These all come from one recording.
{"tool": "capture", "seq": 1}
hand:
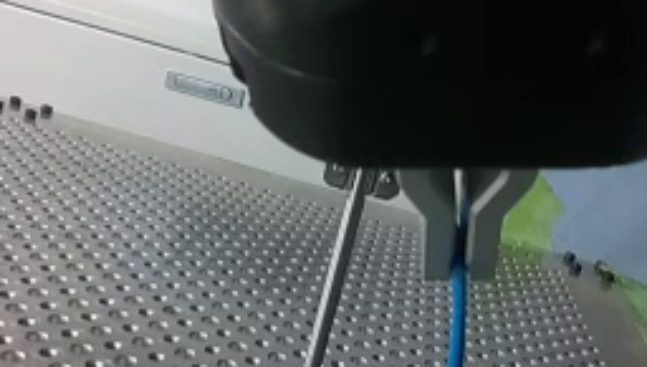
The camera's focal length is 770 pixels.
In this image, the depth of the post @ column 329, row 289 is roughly 32.2 centimeters.
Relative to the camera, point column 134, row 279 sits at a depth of 42.9 centimeters.
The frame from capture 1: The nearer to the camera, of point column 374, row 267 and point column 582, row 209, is point column 374, row 267.
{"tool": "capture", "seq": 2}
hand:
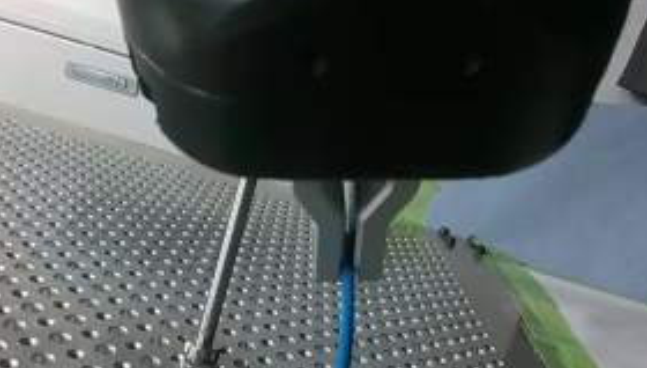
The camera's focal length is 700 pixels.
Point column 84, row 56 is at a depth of 113.0 centimeters.
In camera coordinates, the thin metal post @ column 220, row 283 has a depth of 31.0 centimeters.
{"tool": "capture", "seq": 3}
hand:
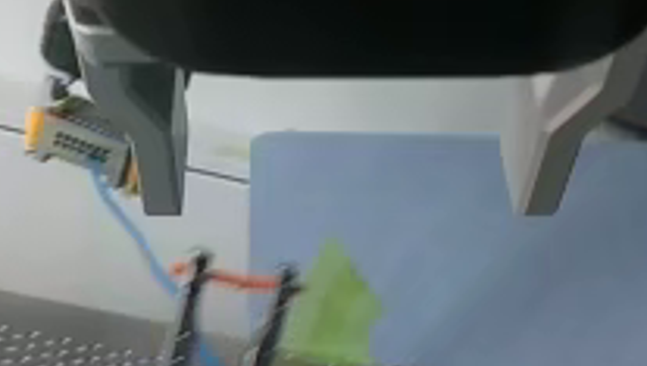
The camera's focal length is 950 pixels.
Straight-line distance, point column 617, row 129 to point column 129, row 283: 70.5 centimeters.
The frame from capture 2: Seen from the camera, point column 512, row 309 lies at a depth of 53.7 centimeters.
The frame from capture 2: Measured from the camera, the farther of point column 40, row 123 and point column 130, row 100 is point column 130, row 100.
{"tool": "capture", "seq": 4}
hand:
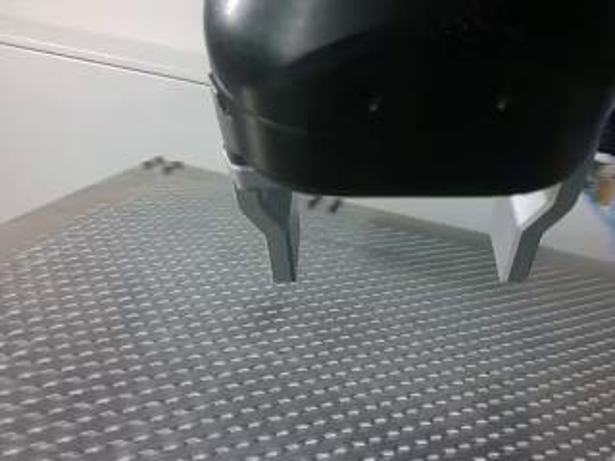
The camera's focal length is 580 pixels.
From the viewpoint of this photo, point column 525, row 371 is 48.6 centimeters away.
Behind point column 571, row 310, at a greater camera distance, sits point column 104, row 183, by 16.7 centimeters.
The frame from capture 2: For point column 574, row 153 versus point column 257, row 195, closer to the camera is point column 257, row 195.
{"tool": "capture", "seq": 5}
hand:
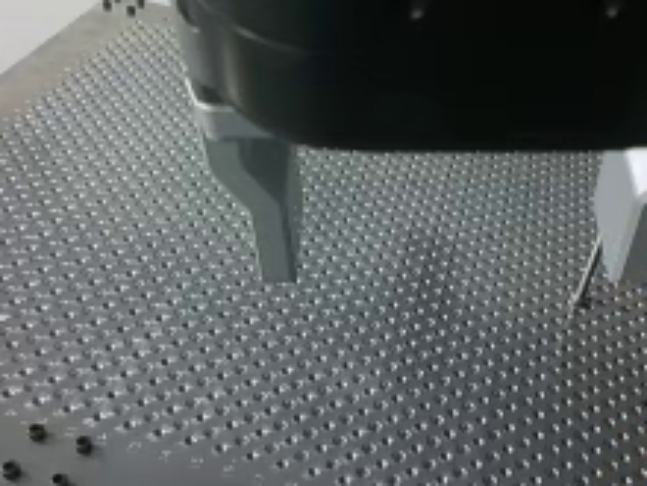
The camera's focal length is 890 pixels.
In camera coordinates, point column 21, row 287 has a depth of 66.8 centimeters.
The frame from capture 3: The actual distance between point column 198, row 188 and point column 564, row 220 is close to 42.3 centimeters.
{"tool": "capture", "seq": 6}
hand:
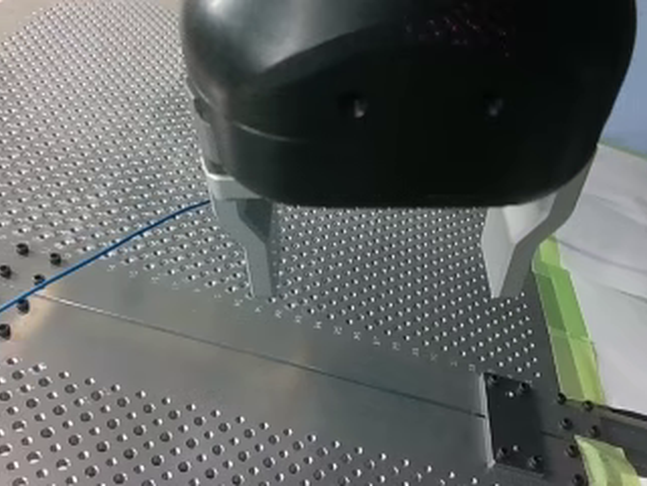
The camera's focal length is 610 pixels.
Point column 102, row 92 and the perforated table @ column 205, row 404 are 47.9 centimeters apart.
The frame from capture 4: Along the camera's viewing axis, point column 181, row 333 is 48.4 centimeters out.
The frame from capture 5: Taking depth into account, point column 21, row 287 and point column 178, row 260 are 11.5 centimeters apart.
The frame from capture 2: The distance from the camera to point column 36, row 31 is 112.5 centimeters.
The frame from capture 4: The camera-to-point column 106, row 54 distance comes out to 139.8 centimeters.
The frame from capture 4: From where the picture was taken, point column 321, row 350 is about 48.2 centimeters away.
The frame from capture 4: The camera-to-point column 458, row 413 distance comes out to 42.5 centimeters.
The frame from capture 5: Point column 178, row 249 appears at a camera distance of 72.8 centimeters.
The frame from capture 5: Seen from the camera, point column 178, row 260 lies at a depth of 71.4 centimeters.
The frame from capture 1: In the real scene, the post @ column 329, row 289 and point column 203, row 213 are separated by 26.0 centimeters, point to point.
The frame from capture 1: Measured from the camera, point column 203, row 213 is 56.6 centimeters away.
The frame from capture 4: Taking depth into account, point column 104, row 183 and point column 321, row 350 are 42.2 centimeters apart.
